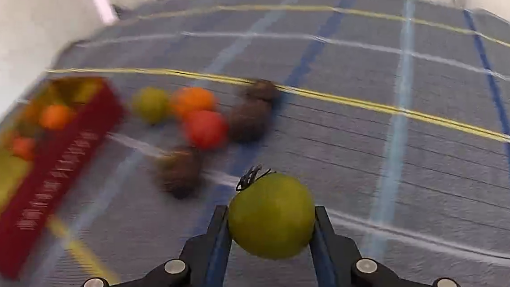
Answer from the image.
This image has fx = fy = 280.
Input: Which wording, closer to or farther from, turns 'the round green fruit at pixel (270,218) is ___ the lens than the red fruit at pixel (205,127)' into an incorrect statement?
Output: farther from
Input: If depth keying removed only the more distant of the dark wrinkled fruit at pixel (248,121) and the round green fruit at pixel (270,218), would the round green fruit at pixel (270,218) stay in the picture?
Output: yes
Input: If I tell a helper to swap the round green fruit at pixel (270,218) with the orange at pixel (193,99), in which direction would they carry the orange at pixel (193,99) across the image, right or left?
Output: right
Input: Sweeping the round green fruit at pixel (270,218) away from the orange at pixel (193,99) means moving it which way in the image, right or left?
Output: right
